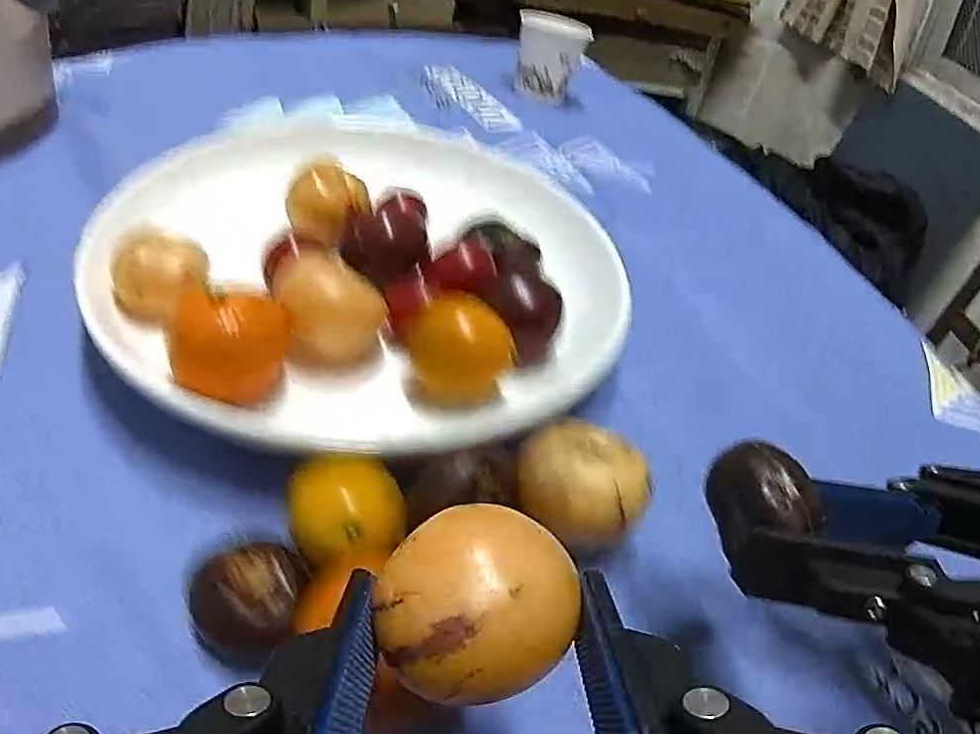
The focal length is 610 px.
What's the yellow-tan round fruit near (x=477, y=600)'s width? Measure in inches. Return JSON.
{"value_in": 1.5}
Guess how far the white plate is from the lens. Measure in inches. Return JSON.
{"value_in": 9.0}
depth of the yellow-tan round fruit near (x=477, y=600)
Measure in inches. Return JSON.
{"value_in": 4.0}
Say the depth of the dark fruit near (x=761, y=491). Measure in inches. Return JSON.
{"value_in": 5.6}
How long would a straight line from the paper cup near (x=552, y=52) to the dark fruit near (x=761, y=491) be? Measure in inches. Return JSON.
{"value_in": 20.6}
